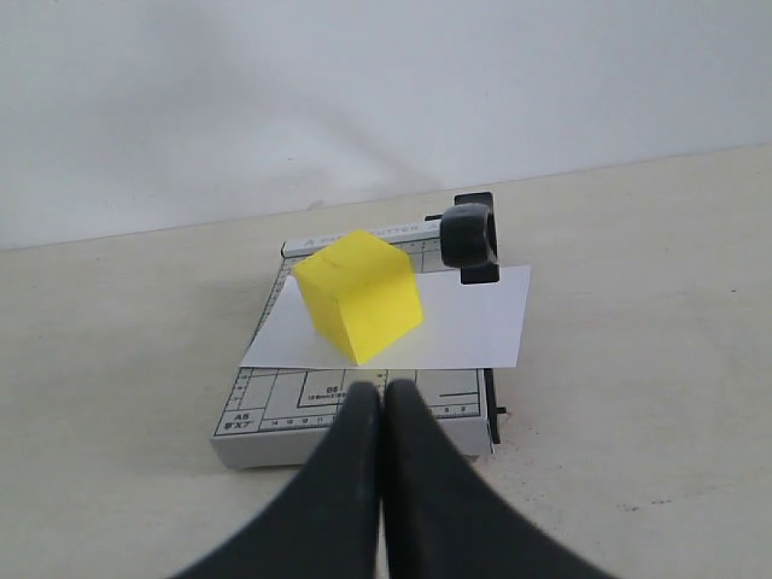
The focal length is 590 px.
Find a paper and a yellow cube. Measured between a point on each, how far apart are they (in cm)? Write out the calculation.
Paper: at (471, 328), depth ~ 42.0 cm
Yellow cube: at (357, 282), depth ~ 39.0 cm
Gap across the image ~ 8.6 cm
Depth gap = 42.0 - 39.0 = 3.0 cm
Total distance = sqrt(gap across the image**2 + depth gap**2) = sqrt(8.6**2 + 3.0**2) = 9.1 cm
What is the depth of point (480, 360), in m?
0.391
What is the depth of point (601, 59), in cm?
57.8
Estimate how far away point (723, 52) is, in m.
0.564
